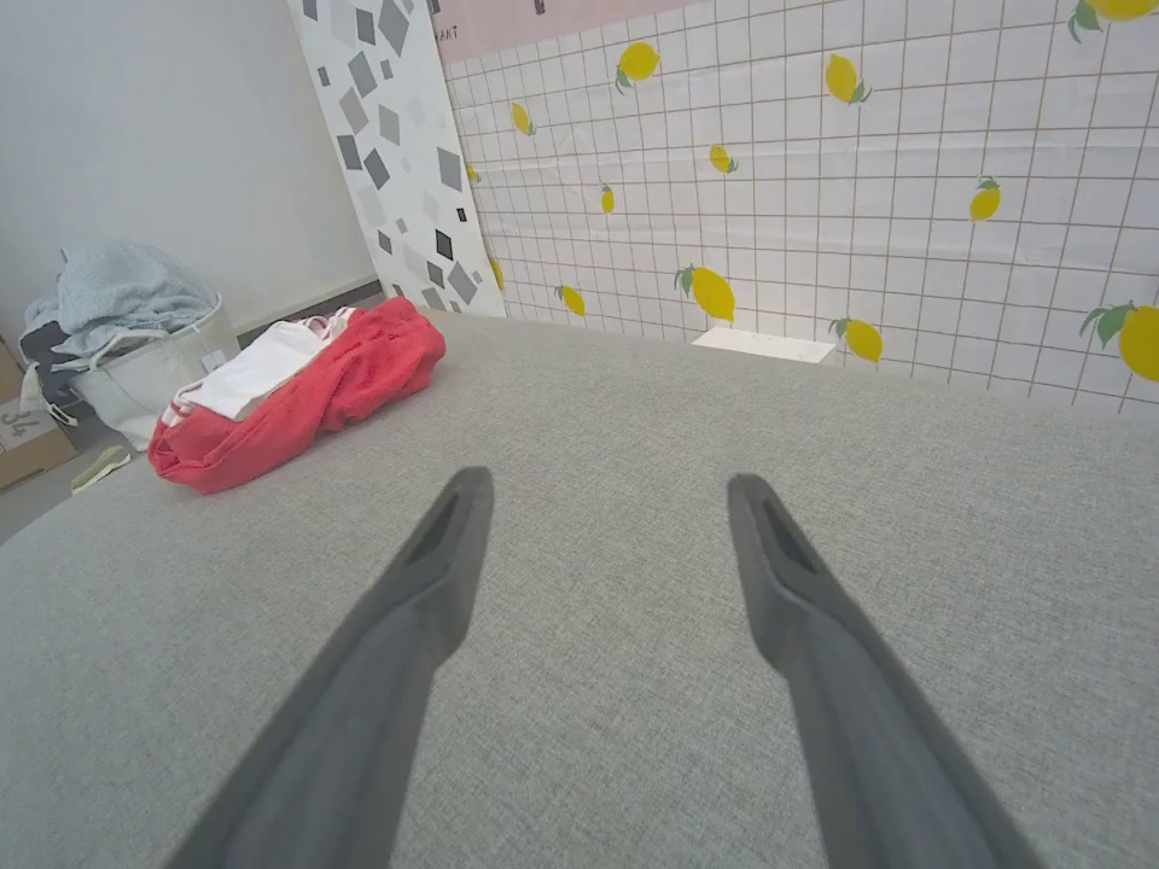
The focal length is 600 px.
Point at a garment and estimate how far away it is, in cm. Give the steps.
Pixel: (209, 450)
Opposite edges: (156, 470), (435, 328)
Span in the image = √((435 − 156)² + (470 − 328)²) = 313 px
True span ≈ 21.6 cm
Depth = focal length × true span / span in the image = 600 × 21.6 / 313 = 41.4 cm
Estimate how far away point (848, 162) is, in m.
0.774
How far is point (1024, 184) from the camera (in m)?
0.663
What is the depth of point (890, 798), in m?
0.057
